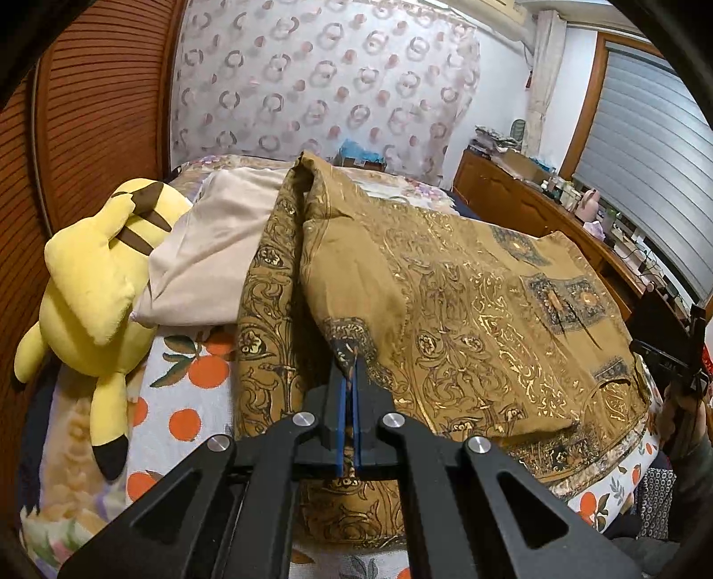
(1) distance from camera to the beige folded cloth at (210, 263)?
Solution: 0.175 m
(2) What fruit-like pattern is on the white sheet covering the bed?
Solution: Orange round fruits with leaves
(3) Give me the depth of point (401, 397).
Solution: 0.152 m
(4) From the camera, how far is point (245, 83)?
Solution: 1.328 m
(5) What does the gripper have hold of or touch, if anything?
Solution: The gripper's tips appear to be pinching the patterned golden-brown cloth.
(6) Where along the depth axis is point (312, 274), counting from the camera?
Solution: 0.154 m
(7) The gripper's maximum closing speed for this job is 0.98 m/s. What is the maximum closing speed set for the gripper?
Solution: The maximum closing speed is 0.98 m/s.
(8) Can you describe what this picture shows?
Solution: A gripper reaches over a bed where an ornate golden-brown cloth is spread out, with a yellow plush toy on the left and a cluttered wooden counter by a window on the right.
